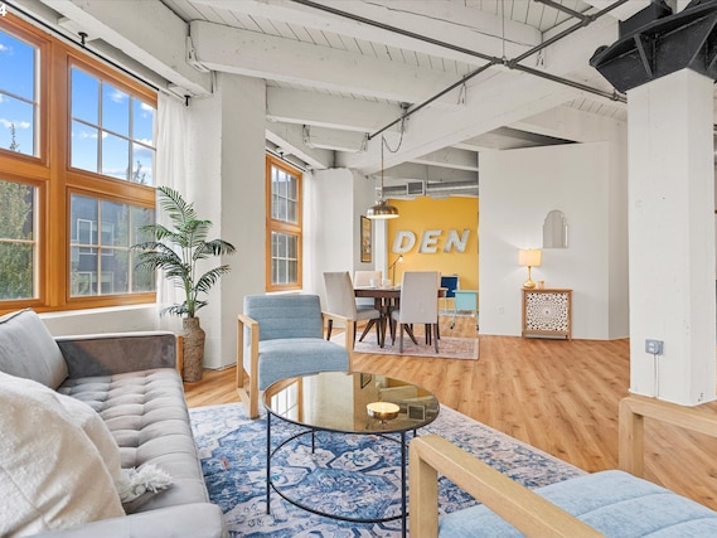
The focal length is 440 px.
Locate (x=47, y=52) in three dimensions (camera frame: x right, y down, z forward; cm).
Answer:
(-227, -158, 318)

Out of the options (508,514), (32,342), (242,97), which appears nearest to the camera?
(508,514)

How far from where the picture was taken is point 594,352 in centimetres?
533

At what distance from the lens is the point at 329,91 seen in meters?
5.43

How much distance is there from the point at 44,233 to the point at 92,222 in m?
0.44

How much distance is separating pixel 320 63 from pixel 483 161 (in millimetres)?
3356

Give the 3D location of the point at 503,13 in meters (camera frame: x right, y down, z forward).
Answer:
(1.22, -2.16, 3.73)

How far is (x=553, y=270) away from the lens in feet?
21.1

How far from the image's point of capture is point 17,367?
1723 mm

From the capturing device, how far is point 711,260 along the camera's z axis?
3251 millimetres

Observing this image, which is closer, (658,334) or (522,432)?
(522,432)

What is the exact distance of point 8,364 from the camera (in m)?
1.67

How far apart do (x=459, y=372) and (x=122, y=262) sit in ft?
10.8

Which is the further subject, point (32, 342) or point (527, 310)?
point (527, 310)

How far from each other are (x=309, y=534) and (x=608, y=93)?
15.9 ft

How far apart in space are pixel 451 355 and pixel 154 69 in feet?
13.6

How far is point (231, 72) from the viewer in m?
4.22

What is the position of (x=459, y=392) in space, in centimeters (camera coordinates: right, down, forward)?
(82, 101, 360)

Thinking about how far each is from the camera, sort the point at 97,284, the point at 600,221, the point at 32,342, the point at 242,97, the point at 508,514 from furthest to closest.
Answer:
the point at 600,221
the point at 242,97
the point at 97,284
the point at 32,342
the point at 508,514

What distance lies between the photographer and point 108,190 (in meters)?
3.67

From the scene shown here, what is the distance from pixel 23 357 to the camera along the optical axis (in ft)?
5.96

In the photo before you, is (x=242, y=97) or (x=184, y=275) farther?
(x=242, y=97)

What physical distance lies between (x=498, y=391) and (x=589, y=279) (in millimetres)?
3425
